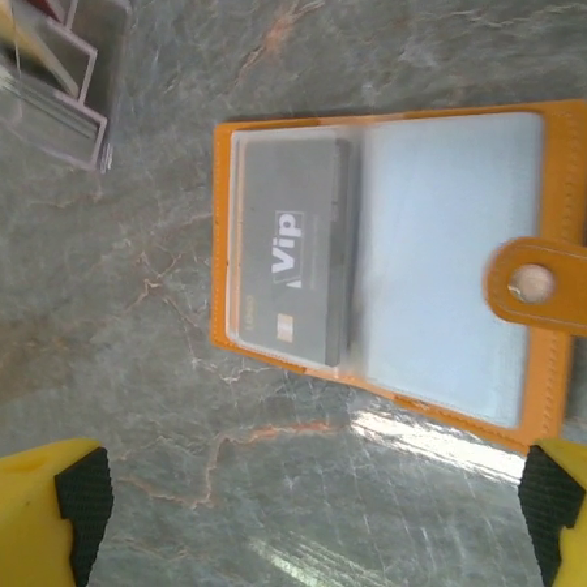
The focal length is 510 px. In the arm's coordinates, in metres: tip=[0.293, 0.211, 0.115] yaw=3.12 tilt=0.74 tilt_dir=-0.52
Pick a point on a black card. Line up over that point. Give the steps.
Black card: pixel (288, 255)
Where the gripper would land: (488, 352)
Offset right in the image ≈ -0.082 m
Offset up in the image ≈ 0.026 m
Image right, in the arm's axes = (cos(yaw), sin(yaw)) = (cos(3.12), sin(3.12)) = (-1.000, 0.022)
Image up, in the arm's axes = (-sin(yaw), cos(yaw)) = (-0.022, -1.000)
Move = offset right × image right + offset up × image up = -0.082 × (-1.000, 0.022) + 0.026 × (-0.022, -1.000) = (0.081, -0.028) m
Goal = tip + move = (0.293, 0.211) + (0.081, -0.028) = (0.374, 0.183) m
Distance to move = √(0.081² + (-0.028)²) = 0.086 m
Already lined up (within 0.02 m)? 0.086 ≥ 0.02, so no
